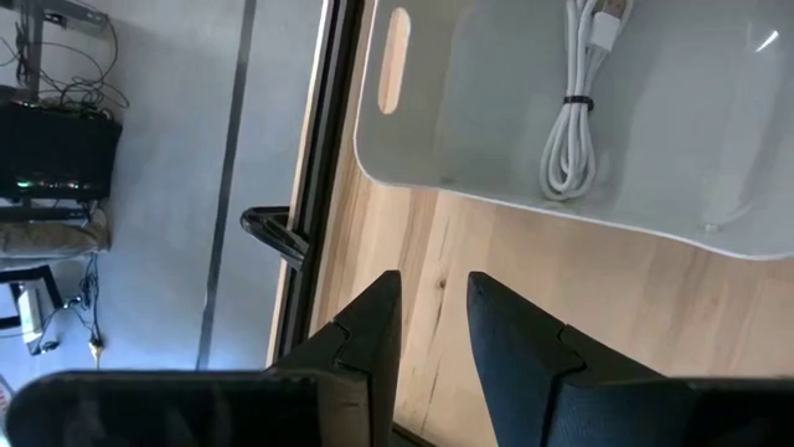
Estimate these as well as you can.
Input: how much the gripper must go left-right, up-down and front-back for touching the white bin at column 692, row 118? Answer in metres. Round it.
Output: right 0.14 meters / up 0.04 meters / forward 0.11 meters
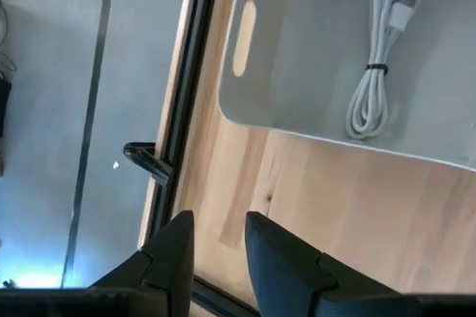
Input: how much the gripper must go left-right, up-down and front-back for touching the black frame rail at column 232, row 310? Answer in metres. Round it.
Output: right 0.03 meters / down 0.19 meters / forward 0.16 meters
